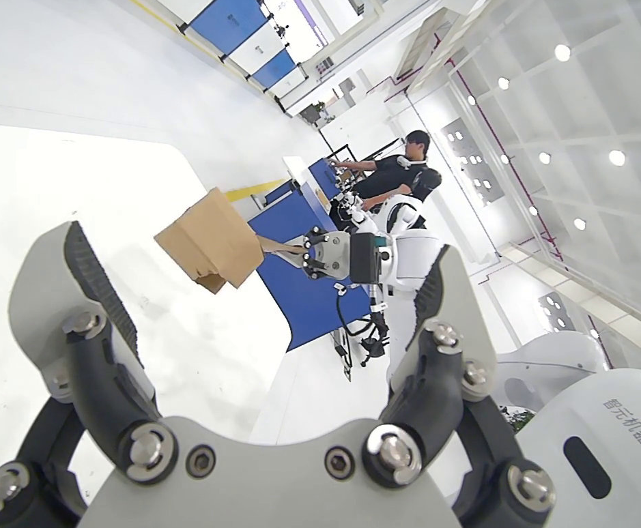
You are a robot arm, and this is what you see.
**Give the depth of the point at (221,303) relative to the camera. Reply in plain English.**
Relative to the camera, the point at (221,303) sits at a depth of 66 cm.

**Give the 3D distance separating the point at (52,80) and the point at (400,86). Reply in plain English.**
A straight line from the point at (52,80) to the point at (400,86) would be 681 cm long.

**distance camera the point at (52,80)
Reply in plain English.**
The point at (52,80) is at a depth of 135 cm.

**which is deeper the point at (452,376) or the point at (504,151)
Reply in plain English.**
Measured from the camera, the farther of the point at (452,376) and the point at (504,151) is the point at (504,151).

**Give me the depth of the point at (562,287). Reply in plain English.**
The camera's distance to the point at (562,287) comes out to 665 cm.

